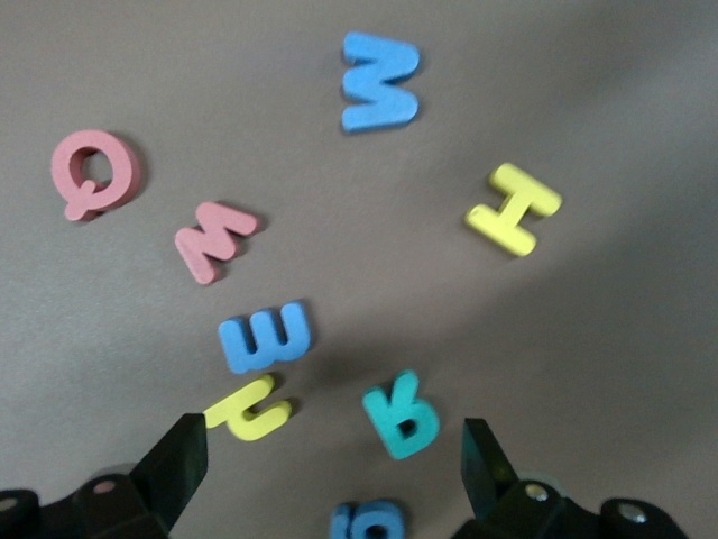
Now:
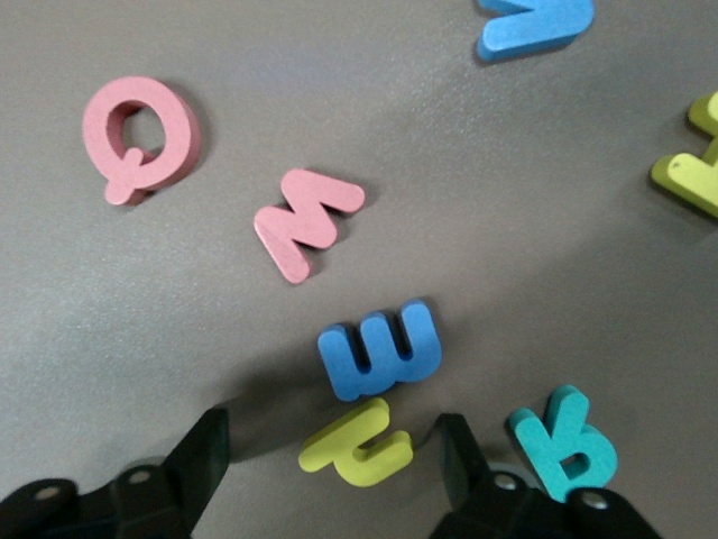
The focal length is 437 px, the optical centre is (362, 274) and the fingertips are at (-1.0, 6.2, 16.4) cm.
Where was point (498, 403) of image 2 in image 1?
[355, 381]
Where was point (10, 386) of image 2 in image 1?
out of view
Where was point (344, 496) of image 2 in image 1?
[236, 448]
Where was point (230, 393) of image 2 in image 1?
[153, 366]
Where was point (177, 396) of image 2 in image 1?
[112, 369]
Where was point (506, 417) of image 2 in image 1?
[360, 391]
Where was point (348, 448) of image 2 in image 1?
[238, 410]
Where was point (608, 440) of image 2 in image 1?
[431, 410]
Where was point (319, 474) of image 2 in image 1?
[216, 430]
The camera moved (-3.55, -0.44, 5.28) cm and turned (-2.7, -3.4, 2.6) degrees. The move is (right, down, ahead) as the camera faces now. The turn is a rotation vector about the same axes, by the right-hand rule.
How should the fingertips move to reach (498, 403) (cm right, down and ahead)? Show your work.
Match in image 1: (355, 381)
Lens distortion: small
Corrected for the turn = (355, 381) rotated by (2.7, 3.4, -2.6) degrees = (385, 359)
Parallax in x = 385 - 498 = -113 px
Pixels from centre = 385 - 362 = 23 px
Depth = (focal length * move right - pixels from centre * move ahead) / parallax = (437 * (-3.55) - 23 * 5.28) / (-113) = (-1551.35 - 121.44) / (-113) = -1672.79 / (-113) = 14.8 cm
Right of the camera = (x - centre x) * depth / focal length = (498 - 362) * 14.8 / 437 = 4.6 cm
Down from the camera = (y - centre y) * depth / focal length = (403 - 274) * 14.8 / 437 = 4.4 cm
From the fingertips = (right, down, depth) - fingertips = (4.6, 4.4, 14.8) - (-1.0, 6.2, 16.4) = (5.6, -1.8, -1.6) cm
Would closing now pinch that exact spot? no
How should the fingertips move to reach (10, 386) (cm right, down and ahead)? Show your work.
Match in image 1: out of view, so can't triangulate
Depth ≈ 14.6 cm
Right of the camera ≈ -11.9 cm
Down from the camera ≈ 3.8 cm
From the fingertips = (right, down, depth) - fingertips = (-11.9, 3.8, 14.6) - (-1.0, 6.2, 16.4) = (-10.9, -2.4, -1.8) cm
Would closing now pinch that exact spot? no
